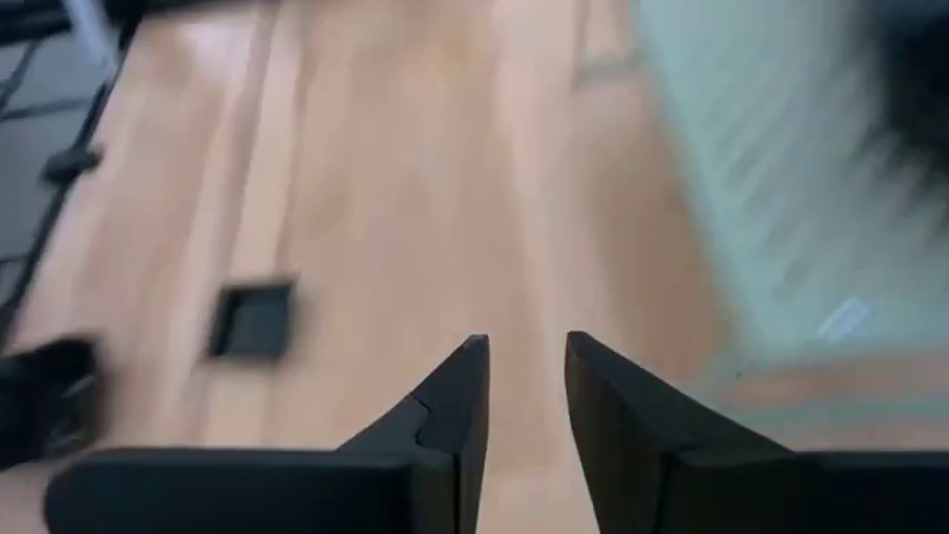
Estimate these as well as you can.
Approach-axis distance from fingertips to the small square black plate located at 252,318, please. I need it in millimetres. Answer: roughly 217 mm
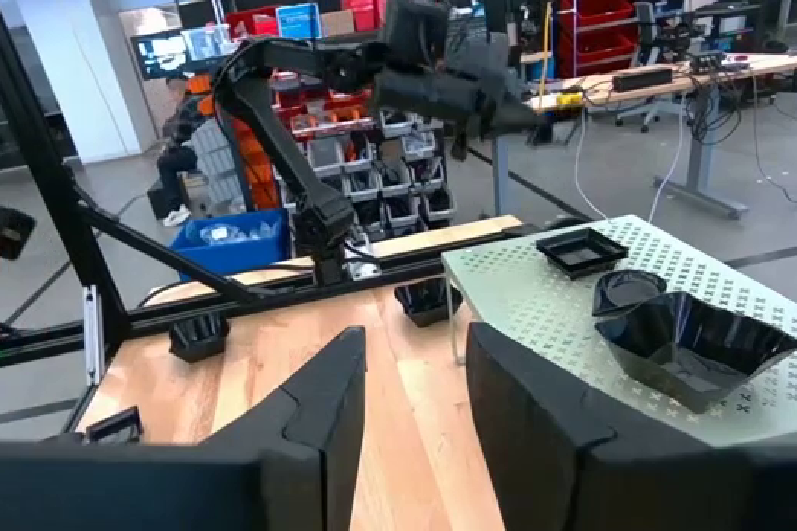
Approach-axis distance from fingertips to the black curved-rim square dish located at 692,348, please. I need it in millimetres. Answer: roughly 211 mm
